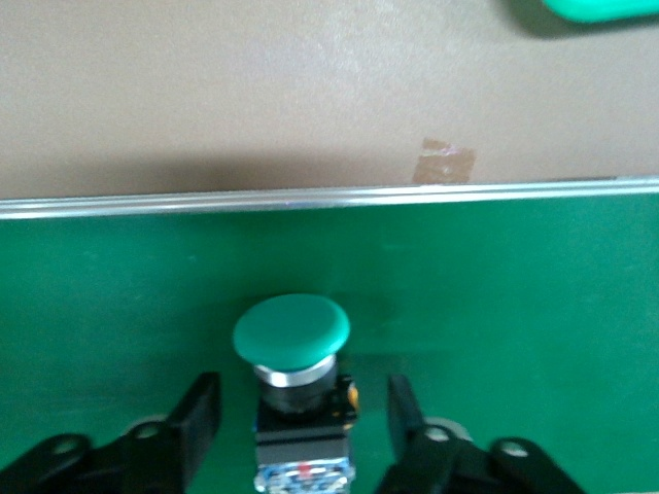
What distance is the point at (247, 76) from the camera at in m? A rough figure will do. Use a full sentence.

The camera sees the point at (247, 76) at a depth of 0.19 metres.

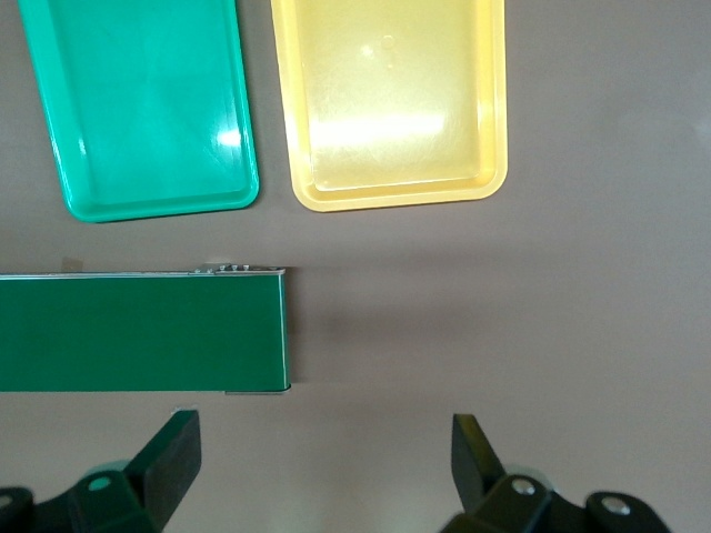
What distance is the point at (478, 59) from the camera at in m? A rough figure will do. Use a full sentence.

The camera sees the point at (478, 59) at a depth of 0.52 metres.

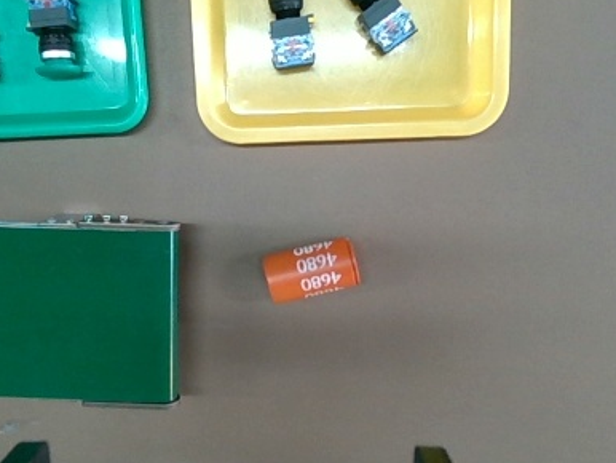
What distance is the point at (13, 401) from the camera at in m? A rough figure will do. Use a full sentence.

The camera sees the point at (13, 401) at a depth of 0.59 metres.

